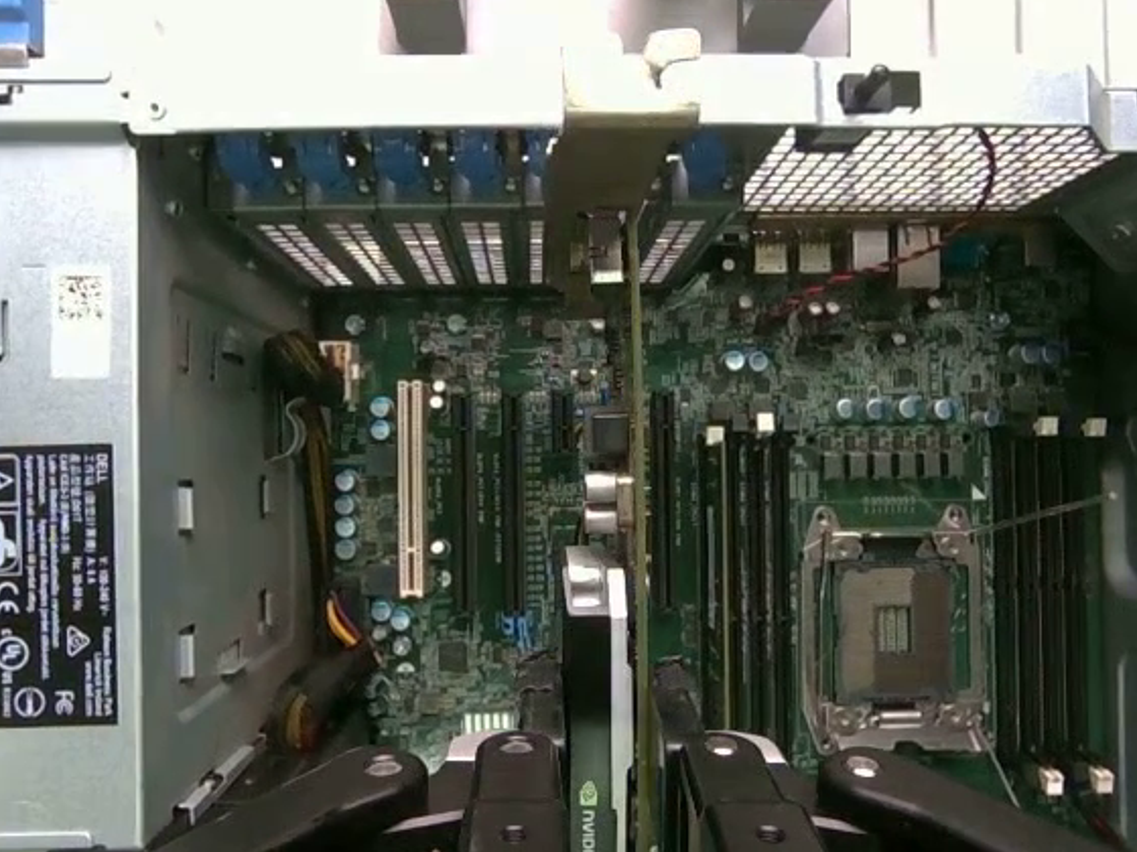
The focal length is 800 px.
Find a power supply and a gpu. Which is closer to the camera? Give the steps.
Power supply: pixel (31, 560), depth ≈ 17.9 cm
Gpu: pixel (597, 702), depth ≈ 13.1 cm
Depths: 13.1 < 17.9
Answer: gpu
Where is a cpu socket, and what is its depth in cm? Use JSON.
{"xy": [894, 629], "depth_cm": 32.8}
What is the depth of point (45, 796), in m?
0.179
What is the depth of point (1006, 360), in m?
0.334
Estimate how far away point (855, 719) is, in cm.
32.4
